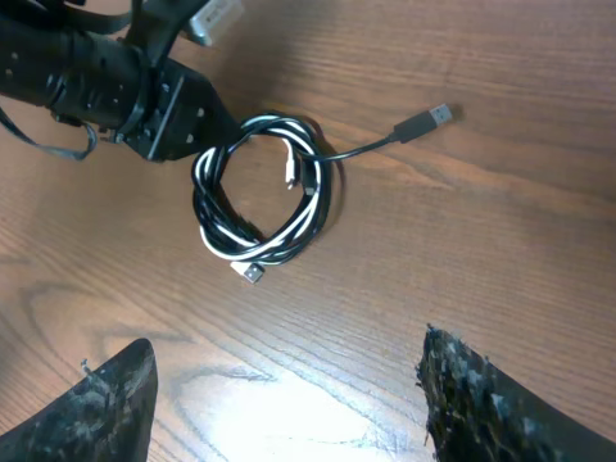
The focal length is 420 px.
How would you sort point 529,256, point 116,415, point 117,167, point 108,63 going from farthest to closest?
point 117,167 > point 529,256 > point 108,63 > point 116,415

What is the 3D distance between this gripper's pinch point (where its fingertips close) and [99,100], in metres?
0.23

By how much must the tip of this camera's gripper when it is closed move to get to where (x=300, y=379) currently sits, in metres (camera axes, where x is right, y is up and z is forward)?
(0.001, -0.079, 0.224)

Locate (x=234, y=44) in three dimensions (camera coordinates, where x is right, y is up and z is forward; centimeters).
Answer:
(-7.3, 18.5, 40.6)

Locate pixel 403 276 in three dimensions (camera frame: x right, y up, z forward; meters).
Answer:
(0.070, -0.034, 0.313)

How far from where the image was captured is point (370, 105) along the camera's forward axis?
0.35 meters

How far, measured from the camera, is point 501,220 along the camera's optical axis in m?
0.30

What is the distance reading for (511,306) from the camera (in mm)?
288

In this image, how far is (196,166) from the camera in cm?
36.4

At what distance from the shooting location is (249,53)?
0.40 meters

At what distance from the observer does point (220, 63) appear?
0.41m

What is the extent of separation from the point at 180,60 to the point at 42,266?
26.1 centimetres

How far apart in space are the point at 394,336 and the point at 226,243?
152mm

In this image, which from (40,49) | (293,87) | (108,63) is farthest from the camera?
(293,87)

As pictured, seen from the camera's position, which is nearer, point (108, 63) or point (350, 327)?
point (108, 63)

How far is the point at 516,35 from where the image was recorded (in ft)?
1.07

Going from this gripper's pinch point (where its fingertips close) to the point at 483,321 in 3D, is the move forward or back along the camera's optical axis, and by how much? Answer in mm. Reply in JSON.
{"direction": "forward", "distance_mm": 197}

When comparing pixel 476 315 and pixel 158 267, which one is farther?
pixel 158 267

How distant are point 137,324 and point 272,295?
135mm

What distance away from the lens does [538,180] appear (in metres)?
0.30

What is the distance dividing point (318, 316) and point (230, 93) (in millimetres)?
226

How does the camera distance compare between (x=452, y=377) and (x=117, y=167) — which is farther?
(x=117, y=167)

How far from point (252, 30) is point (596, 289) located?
1.169 feet

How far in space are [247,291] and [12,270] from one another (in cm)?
29.0

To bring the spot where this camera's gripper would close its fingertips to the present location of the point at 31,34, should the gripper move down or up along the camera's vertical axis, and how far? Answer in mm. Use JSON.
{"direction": "up", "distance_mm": 140}

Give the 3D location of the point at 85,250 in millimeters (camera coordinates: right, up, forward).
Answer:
(-228, -20, 409)

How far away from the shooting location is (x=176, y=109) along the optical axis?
27.2 cm
